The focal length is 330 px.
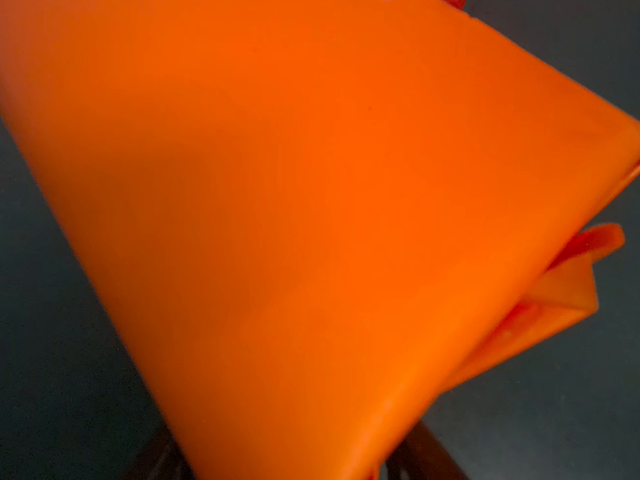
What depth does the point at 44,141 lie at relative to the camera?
2.85 inches

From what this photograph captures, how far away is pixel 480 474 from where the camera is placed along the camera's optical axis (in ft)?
0.39

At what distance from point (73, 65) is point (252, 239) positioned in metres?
0.07

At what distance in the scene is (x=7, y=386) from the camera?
0.347 ft

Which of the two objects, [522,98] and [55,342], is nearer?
[522,98]

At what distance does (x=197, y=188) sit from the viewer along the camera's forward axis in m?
0.07

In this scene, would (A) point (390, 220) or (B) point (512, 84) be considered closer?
(A) point (390, 220)

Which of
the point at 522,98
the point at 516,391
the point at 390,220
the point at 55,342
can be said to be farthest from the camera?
the point at 516,391

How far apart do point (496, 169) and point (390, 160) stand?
23 mm

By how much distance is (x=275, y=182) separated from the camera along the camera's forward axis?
67 mm

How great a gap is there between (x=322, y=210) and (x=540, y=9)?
1.120 feet

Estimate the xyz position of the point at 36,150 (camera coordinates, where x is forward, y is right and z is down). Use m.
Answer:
(0.074, -0.070, -0.020)

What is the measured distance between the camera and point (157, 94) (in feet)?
0.25

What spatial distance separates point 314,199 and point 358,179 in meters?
0.01

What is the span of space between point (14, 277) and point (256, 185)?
0.417ft

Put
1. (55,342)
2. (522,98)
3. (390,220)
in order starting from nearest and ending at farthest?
(390,220) < (522,98) < (55,342)

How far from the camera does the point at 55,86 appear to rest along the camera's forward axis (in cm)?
7.6

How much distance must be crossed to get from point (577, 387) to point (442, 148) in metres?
0.12

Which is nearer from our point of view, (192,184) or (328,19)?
(192,184)

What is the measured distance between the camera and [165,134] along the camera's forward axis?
7.1 centimetres

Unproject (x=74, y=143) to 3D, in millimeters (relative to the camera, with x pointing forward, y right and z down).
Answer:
(71, -58, -21)

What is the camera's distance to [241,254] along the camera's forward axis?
0.06 metres

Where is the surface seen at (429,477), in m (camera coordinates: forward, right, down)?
(0.074, 0.023, 0.047)
